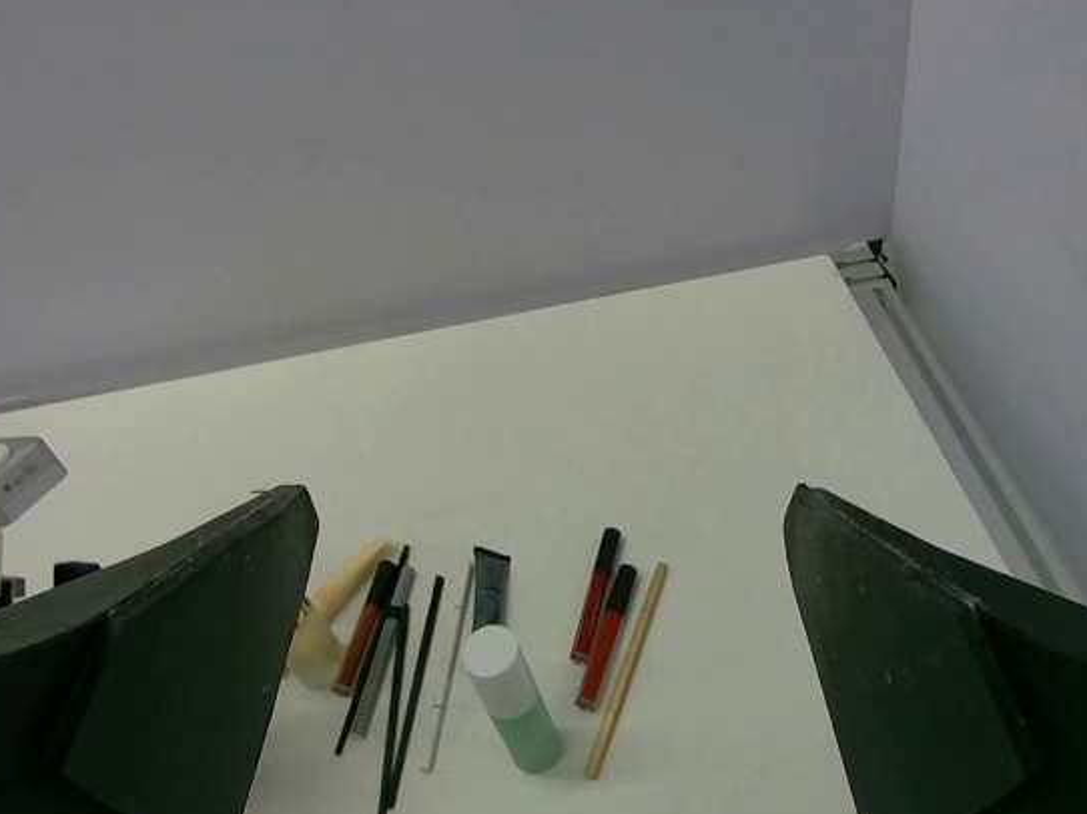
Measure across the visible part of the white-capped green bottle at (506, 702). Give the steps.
Actual span ≈ 2.8 cm
Endpoints: (487, 712), (535, 688)
Span in pixels = √((535 - 487)² + (712 - 688)²) = 54 px
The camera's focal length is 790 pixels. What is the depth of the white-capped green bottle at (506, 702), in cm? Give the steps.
Depth = focal length × actual span / span in pixels = 790 × 2.8 / 54 = 41.0 cm
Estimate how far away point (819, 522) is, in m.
0.129
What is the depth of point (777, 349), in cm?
68.7
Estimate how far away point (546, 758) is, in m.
0.457
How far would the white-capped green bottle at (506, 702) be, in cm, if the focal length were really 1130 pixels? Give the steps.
Depth = focal length × actual span / span in pixels = 1130 × 2.8 / 54 = 58.6 cm
